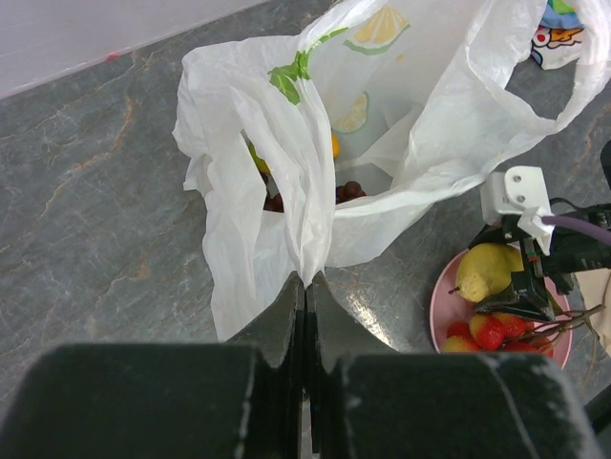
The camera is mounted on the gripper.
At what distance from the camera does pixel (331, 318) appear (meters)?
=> I'd say 0.10 m.
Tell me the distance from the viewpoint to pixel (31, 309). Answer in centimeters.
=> About 41 cm.
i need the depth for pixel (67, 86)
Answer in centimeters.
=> 46 cm or so.
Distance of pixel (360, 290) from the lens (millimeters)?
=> That's 476 mm.
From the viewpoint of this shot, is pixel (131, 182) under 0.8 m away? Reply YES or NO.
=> YES
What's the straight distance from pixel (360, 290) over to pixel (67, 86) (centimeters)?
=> Around 45 cm.
